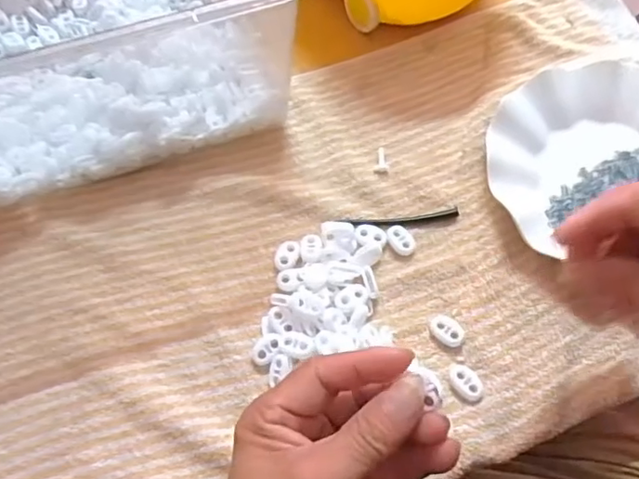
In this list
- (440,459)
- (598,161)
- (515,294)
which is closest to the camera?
(440,459)

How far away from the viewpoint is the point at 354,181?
0.417m

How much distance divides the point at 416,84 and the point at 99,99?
0.246m

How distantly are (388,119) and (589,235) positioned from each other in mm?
213

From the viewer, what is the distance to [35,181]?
38.8cm

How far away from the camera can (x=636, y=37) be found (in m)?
0.483

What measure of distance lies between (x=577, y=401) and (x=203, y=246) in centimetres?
25.9

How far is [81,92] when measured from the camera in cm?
43.6

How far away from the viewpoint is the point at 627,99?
1.423 feet

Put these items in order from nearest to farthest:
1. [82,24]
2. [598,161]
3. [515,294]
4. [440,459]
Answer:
[440,459] → [515,294] → [598,161] → [82,24]

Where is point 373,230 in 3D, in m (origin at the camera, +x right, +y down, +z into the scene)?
(0.037, -0.006, 0.392)

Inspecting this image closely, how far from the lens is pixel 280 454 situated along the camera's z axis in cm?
24.5

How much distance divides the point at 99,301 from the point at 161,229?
64mm

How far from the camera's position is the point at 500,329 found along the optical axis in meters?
0.363

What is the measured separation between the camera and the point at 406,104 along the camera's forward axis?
17.87 inches

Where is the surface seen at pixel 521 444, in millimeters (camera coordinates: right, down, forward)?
(118, 119, 332)

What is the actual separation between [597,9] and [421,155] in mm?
224

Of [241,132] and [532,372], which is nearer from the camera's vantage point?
[532,372]

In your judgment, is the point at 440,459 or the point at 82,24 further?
the point at 82,24

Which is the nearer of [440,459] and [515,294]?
[440,459]

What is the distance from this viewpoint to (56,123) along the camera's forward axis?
420mm

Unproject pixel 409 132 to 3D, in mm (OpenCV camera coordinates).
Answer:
(69, -83, 438)

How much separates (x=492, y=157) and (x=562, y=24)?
0.579ft
